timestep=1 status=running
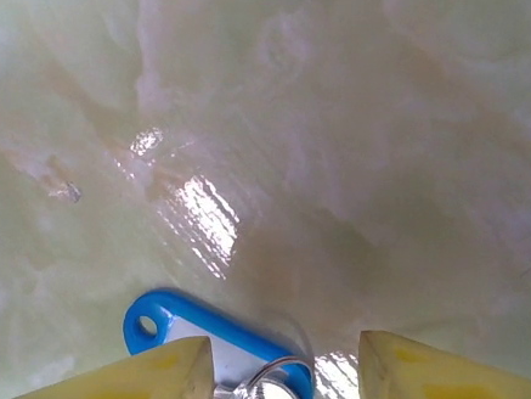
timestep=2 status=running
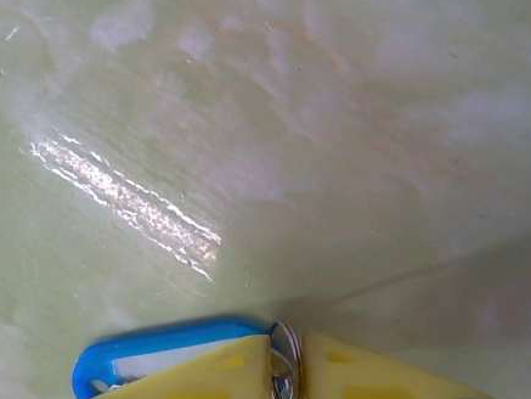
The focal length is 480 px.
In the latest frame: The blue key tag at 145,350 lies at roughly 10cm from the camera.
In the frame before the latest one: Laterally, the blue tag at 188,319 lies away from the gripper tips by 2cm to the left.
